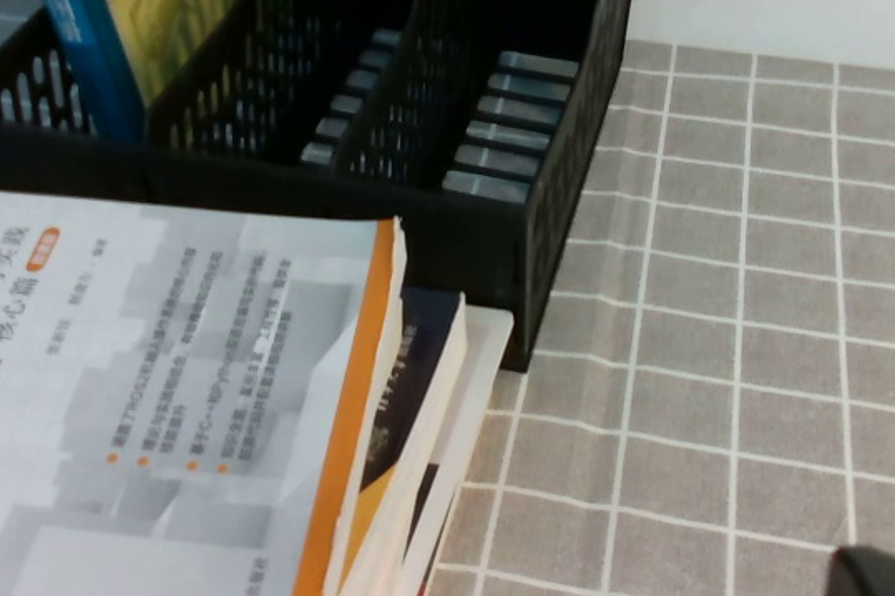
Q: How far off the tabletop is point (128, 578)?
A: 0.120 metres
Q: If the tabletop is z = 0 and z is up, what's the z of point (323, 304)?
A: 0.125 metres
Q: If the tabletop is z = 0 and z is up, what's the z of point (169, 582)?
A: 0.120 metres
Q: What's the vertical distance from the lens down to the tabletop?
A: 0.360 metres
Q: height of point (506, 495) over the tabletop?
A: 0.000 metres
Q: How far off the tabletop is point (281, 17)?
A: 0.062 metres
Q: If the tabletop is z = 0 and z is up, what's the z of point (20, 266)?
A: 0.123 metres
